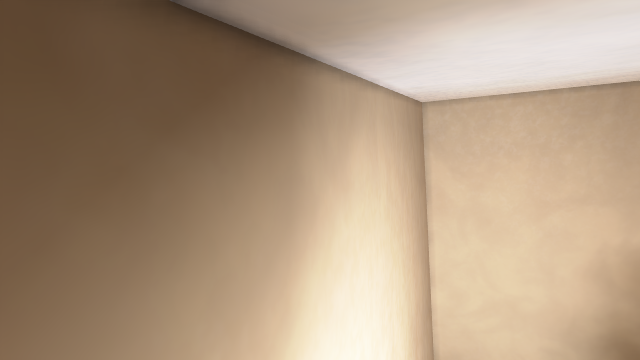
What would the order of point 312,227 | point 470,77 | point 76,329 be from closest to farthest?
point 76,329 → point 312,227 → point 470,77

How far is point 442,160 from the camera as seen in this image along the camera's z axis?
3.152m

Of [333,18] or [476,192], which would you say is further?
[476,192]

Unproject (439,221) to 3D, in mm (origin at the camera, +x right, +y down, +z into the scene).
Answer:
(1019, 354, 3238)

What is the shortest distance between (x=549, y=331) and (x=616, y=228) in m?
0.970

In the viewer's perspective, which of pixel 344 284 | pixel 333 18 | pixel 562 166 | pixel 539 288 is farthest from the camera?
pixel 539 288

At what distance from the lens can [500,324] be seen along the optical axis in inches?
126.08

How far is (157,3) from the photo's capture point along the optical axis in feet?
1.182

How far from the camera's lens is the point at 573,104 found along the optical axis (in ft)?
9.133

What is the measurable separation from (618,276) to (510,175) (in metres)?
1.074

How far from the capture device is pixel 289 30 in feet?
1.731

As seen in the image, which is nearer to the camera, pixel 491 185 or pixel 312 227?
pixel 312 227

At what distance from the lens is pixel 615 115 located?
2.710 meters

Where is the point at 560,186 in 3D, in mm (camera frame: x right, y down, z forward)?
(1833, 50, 2894)

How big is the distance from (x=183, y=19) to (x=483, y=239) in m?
3.195

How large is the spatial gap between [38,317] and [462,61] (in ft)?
3.251

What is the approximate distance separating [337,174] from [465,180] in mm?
2516

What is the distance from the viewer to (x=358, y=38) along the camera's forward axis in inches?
24.12

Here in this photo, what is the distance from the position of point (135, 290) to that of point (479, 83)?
1.732 m

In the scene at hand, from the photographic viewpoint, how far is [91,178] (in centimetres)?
29.0

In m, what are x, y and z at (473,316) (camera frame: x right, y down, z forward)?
(1.321, 1.174, 3.267)

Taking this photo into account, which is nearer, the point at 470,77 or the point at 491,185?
the point at 470,77

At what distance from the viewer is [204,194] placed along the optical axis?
418mm
